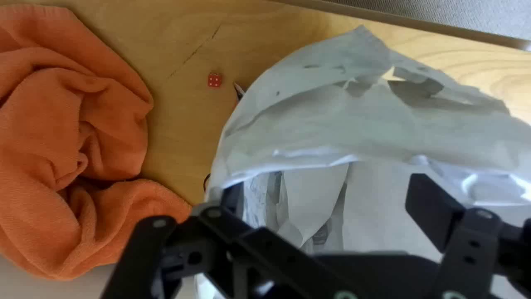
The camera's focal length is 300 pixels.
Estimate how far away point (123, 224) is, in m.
0.43
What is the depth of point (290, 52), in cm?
39.0
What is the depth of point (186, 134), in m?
0.45
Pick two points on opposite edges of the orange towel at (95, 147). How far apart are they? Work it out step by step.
Actual size ≈ 30.3 cm
Edges: (95, 36), (95, 266)
Size in pixels = 266 − 36 = 230 px
